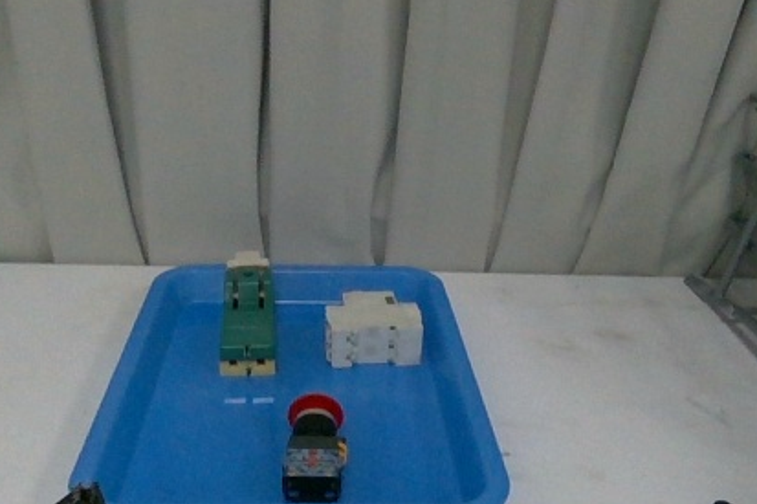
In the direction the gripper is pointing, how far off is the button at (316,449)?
Roughly 276mm.

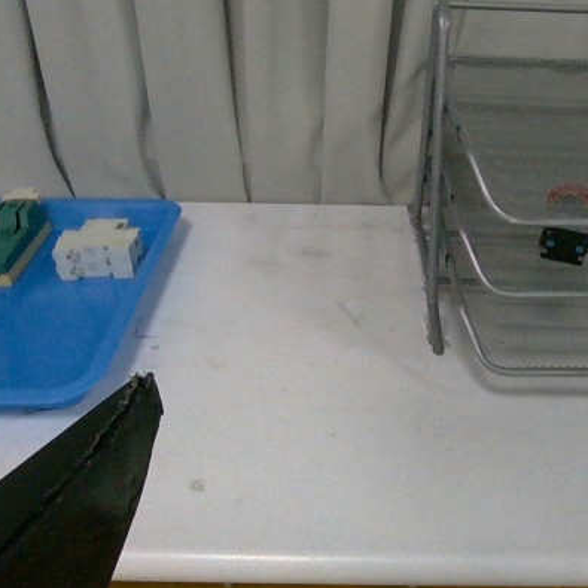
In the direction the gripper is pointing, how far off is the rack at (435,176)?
Roughly 393mm.

